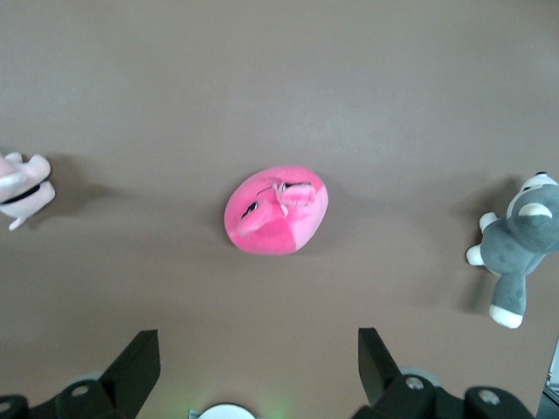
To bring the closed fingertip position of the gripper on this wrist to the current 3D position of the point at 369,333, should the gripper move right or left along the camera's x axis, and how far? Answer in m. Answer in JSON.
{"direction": "right", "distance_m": 0.049}

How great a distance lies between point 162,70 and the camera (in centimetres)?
62.9

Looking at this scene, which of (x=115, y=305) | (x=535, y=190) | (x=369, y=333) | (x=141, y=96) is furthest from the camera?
(x=115, y=305)

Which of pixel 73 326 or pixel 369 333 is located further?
pixel 73 326

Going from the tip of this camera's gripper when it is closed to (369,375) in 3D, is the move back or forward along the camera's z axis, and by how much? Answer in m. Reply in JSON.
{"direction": "back", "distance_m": 0.030}

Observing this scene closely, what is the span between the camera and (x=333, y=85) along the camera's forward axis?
639 millimetres

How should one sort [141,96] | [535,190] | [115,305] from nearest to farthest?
[535,190]
[141,96]
[115,305]

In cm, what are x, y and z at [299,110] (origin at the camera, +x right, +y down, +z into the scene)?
(3.3, -19.2, 64.5)

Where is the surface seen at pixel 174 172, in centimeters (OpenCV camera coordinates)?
(-21.0, -7.5, 65.9)

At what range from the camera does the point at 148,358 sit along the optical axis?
0.458ft

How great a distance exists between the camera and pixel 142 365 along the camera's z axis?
0.434ft

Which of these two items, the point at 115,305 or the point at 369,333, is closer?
the point at 369,333

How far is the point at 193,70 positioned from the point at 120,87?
0.463ft

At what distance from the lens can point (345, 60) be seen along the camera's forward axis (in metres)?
0.632

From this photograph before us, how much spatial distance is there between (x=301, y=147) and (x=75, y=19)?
47.6 cm

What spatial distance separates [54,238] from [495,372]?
978 mm

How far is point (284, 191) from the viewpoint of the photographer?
19.66 inches

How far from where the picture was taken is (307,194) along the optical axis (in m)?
0.493

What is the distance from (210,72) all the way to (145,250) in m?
0.373

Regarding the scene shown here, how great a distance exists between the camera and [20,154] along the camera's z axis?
2.083 ft

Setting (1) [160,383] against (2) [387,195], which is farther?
(1) [160,383]

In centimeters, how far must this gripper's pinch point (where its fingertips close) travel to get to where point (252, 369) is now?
63.4

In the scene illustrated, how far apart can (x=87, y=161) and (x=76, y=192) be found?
0.067 m

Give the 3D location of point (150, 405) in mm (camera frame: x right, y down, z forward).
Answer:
(-289, 429, 738)

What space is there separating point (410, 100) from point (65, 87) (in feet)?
2.146

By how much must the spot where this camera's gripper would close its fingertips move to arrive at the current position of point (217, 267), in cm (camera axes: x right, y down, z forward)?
(-11.9, 5.6, 52.7)

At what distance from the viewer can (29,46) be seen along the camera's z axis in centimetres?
61.7
